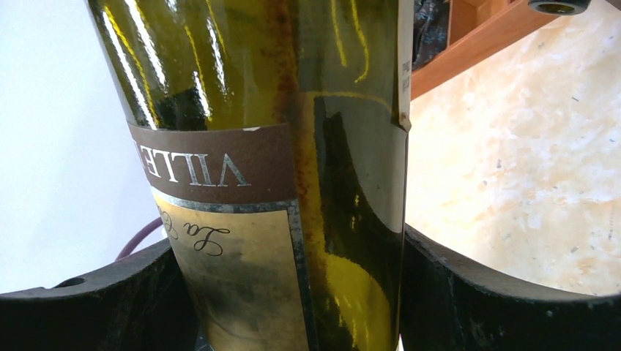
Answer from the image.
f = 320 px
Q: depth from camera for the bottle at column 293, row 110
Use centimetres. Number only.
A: 6.4
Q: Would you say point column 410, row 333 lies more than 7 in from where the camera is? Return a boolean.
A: False
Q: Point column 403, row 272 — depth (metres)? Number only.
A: 0.113
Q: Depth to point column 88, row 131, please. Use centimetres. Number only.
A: 68.3
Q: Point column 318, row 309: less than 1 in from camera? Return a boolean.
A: False
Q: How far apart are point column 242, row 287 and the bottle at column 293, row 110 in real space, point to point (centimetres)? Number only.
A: 4.6
